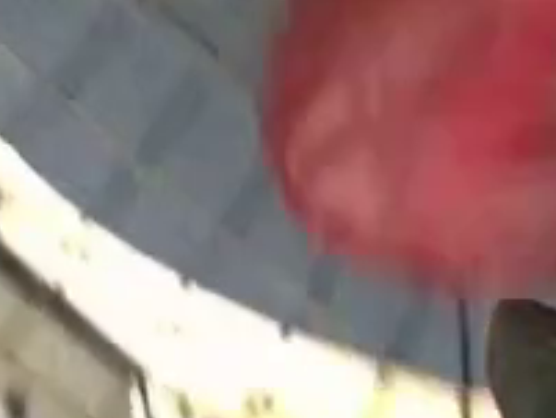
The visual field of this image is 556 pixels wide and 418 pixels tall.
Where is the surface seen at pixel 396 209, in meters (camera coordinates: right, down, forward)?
(0.018, 0.000, 0.153)

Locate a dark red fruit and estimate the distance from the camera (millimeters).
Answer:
(515,9), 133 millimeters

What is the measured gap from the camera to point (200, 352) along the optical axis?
294mm

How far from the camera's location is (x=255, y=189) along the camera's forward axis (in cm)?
23.9

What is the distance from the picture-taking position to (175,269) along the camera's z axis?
270 mm

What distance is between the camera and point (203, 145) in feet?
0.774

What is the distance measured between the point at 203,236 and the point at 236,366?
5.6 cm

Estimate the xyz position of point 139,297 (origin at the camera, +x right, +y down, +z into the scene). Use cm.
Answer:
(-4.5, 2.9, 28.7)

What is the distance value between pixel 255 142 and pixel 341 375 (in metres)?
0.084

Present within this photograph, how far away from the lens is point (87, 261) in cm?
28.4

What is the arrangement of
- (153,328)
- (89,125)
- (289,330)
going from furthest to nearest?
(153,328), (289,330), (89,125)

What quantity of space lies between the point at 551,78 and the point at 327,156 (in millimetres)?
36

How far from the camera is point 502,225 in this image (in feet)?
0.493

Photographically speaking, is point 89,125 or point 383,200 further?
point 89,125

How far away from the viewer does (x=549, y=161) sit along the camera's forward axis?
14.3 cm

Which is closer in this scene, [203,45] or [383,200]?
[383,200]

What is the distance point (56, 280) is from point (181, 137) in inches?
3.52

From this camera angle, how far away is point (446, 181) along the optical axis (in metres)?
0.148
